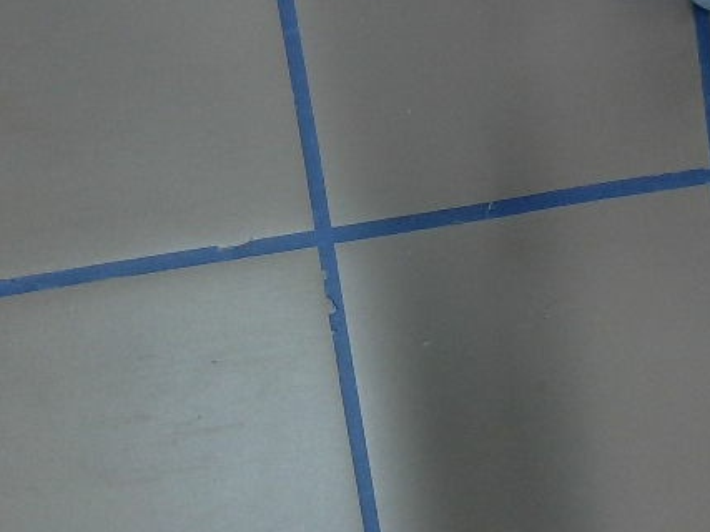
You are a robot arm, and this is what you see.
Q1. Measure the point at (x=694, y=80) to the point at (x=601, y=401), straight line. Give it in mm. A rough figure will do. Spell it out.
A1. Two hundred one millimetres.

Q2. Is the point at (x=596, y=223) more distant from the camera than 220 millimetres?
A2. Yes.

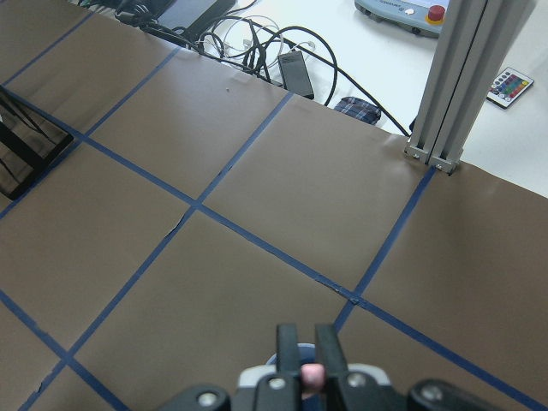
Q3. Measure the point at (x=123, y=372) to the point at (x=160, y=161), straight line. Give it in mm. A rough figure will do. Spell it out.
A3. Two hundred ninety-two millimetres.

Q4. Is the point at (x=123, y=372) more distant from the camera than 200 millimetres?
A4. Yes.

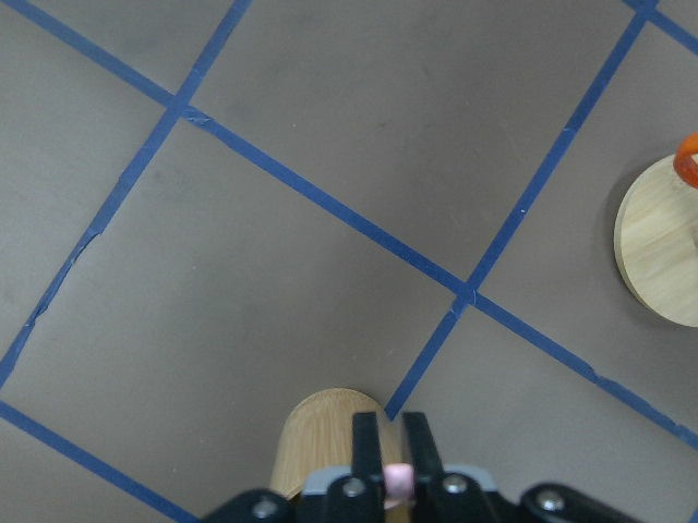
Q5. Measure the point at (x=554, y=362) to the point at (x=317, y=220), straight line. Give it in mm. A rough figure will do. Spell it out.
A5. One hundred ninety-eight millimetres.

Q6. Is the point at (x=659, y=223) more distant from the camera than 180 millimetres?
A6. Yes.

